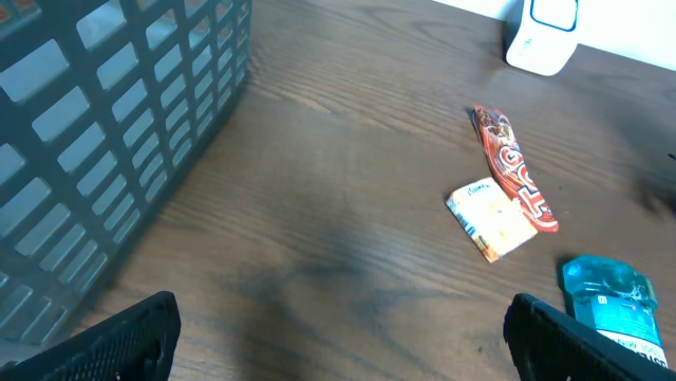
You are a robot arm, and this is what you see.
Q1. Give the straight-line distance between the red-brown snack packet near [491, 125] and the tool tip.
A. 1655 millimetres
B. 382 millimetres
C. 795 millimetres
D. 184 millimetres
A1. B.

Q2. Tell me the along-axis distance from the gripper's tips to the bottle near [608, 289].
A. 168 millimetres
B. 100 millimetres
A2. A.

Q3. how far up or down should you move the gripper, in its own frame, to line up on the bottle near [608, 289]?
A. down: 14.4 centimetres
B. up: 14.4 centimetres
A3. A.

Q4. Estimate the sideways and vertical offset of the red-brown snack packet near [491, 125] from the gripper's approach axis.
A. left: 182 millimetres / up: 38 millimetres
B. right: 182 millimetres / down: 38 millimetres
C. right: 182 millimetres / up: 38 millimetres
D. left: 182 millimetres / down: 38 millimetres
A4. B.

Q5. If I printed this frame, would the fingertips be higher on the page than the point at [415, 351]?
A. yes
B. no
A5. A.

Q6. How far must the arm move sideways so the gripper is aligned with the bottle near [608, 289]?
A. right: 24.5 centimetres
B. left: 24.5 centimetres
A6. A.

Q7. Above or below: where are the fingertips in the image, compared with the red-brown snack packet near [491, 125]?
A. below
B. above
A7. A.

